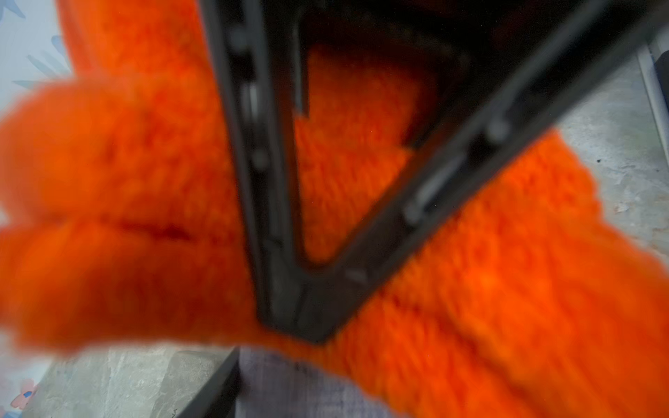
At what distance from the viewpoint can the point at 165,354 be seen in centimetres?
30.6

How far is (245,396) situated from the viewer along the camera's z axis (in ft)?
0.225

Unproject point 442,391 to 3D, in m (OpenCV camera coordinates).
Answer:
(0.018, 0.026, 0.037)

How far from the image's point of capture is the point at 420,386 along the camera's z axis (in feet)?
0.123

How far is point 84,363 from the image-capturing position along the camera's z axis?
1.132 ft

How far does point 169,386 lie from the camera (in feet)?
0.808

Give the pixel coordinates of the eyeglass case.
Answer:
(300, 384)

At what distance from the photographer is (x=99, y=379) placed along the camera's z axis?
0.324m

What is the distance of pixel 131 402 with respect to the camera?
0.292 m

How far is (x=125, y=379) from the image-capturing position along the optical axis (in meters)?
0.310
